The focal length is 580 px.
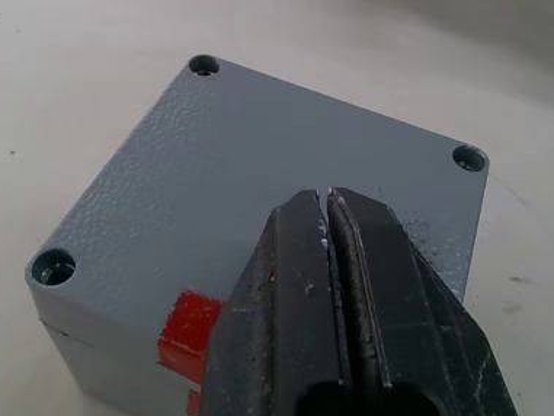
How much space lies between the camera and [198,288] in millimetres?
104

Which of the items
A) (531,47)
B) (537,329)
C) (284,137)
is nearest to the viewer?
(284,137)

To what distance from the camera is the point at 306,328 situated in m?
0.064

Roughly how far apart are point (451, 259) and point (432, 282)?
0.043 meters

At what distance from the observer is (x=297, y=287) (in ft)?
0.224

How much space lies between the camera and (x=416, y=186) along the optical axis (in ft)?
0.403

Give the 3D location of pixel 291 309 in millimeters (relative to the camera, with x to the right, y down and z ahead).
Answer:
(2, 11, 66)

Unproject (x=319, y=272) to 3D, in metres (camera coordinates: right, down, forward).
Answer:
(0.005, 0.008, 0.071)

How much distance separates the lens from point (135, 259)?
0.106 m

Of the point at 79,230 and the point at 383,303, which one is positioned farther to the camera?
the point at 79,230

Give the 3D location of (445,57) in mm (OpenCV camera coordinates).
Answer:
(71, -64, 240)

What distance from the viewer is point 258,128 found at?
129mm

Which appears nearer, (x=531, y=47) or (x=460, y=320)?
(x=460, y=320)

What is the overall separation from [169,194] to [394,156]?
5.0cm

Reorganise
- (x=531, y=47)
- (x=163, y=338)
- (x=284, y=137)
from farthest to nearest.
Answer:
(x=531, y=47)
(x=284, y=137)
(x=163, y=338)

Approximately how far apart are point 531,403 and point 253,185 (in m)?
0.098

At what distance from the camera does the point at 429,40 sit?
0.805 ft

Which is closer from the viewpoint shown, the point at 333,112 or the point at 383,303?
the point at 383,303

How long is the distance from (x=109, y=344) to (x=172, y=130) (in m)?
0.046

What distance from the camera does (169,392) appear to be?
0.115 meters

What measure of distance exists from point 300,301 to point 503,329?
4.73 inches

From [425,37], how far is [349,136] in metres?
0.139

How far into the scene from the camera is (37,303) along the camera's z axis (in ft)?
0.349
